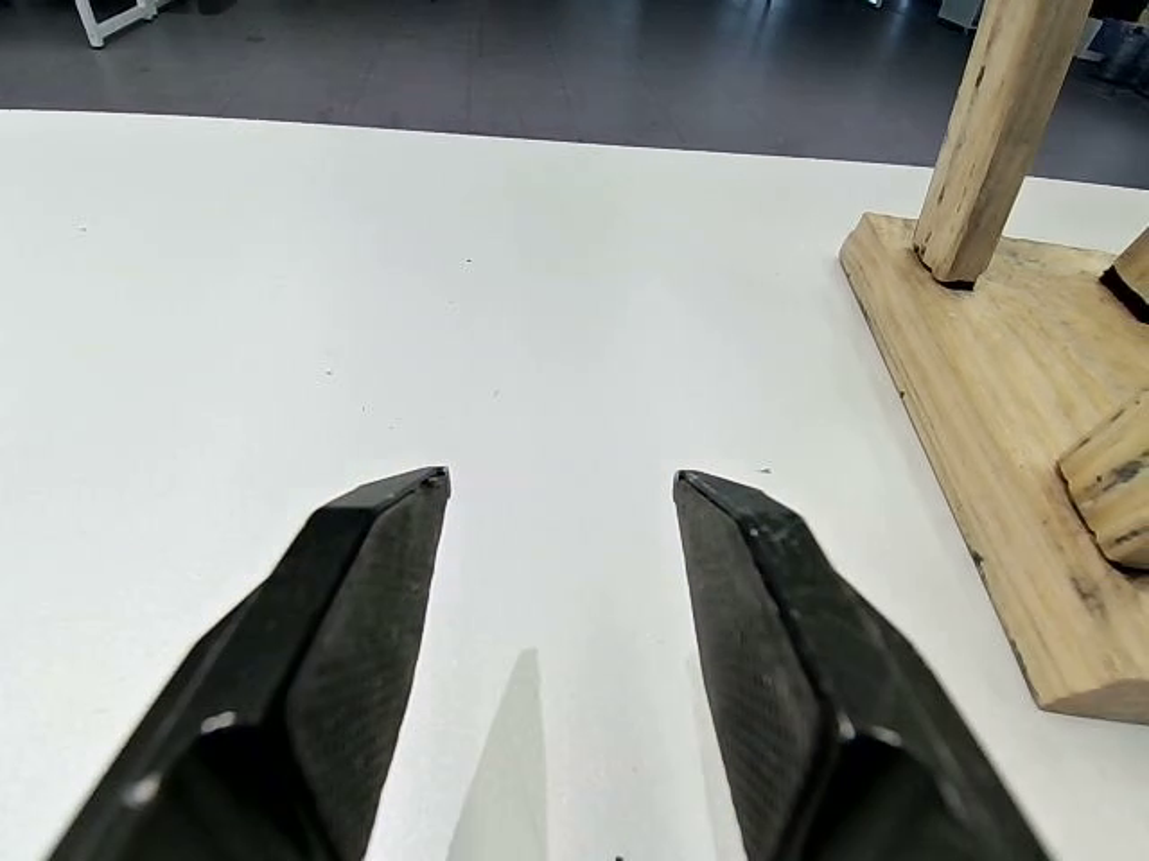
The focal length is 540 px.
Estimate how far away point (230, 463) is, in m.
0.180
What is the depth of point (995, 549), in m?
0.175
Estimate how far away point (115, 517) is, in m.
0.163
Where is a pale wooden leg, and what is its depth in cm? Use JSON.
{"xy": [1027, 36], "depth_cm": 19.5}
